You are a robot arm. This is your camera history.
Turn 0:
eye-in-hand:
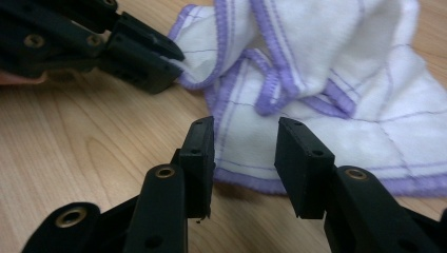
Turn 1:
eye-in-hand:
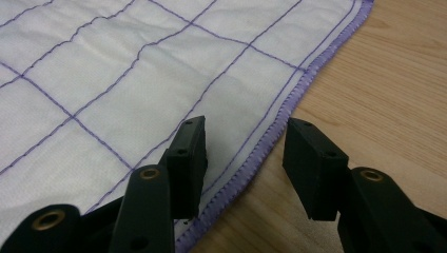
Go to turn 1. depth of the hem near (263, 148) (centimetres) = 11.4
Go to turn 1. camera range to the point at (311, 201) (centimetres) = 7.2
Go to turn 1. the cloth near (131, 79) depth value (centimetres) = 13.0
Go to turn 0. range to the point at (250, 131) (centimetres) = 11.6
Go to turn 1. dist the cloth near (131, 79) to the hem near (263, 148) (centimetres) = 8.3
